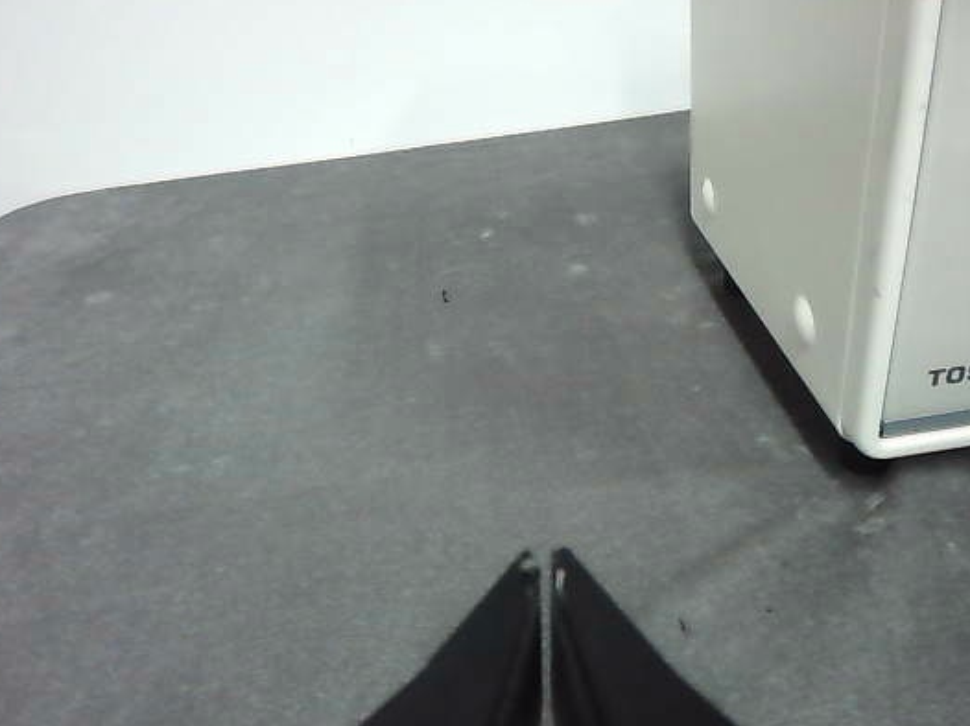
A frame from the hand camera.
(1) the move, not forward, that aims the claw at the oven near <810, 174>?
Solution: Right by 3.4 inches, up by 1.5 inches.
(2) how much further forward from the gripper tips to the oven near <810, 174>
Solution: 6.4 inches.
